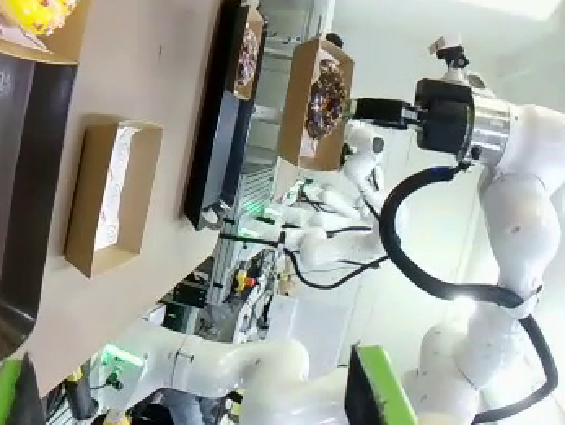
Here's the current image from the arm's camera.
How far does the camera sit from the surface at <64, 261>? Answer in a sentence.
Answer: The surface at <64, 261> has a depth from the camera of 502 mm.
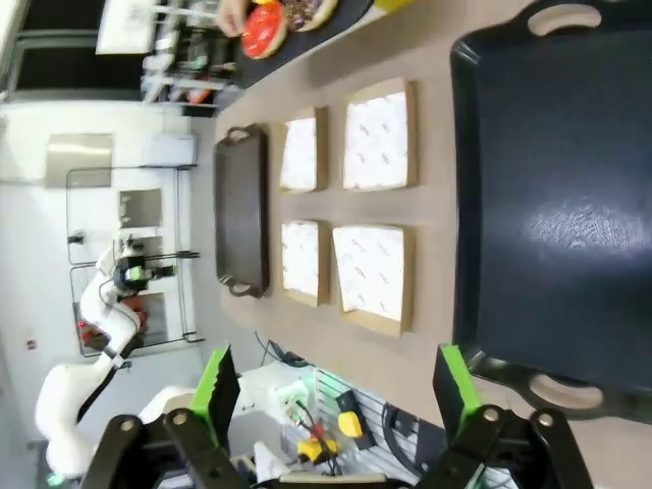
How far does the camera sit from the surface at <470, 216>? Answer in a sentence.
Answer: The surface at <470, 216> has a depth from the camera of 388 mm.
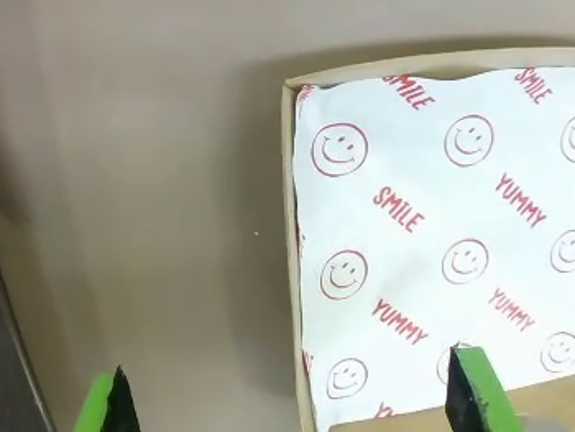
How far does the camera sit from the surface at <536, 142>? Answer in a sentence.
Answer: The surface at <536, 142> has a depth from the camera of 193 mm.
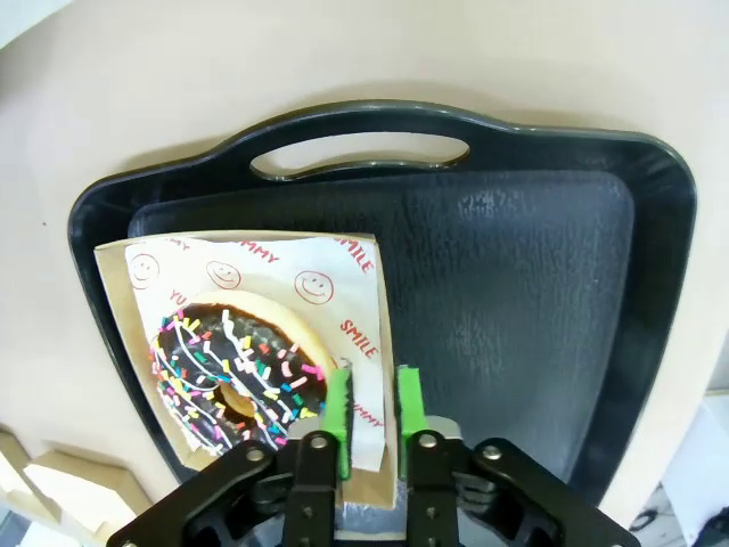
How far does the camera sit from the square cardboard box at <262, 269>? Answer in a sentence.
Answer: The square cardboard box at <262, 269> has a depth from the camera of 153 mm.
